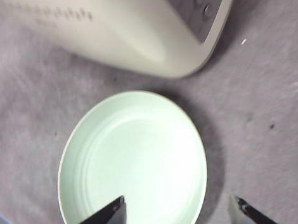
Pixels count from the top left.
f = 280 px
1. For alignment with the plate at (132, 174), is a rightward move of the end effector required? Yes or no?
no
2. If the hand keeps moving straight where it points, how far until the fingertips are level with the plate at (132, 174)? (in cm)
19.8 centimeters
